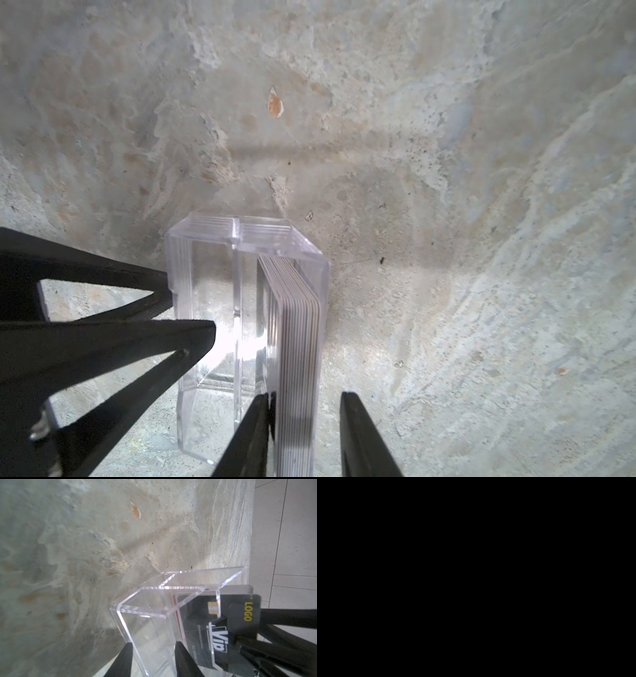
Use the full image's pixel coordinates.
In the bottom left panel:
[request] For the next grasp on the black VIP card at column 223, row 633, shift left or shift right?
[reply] Right
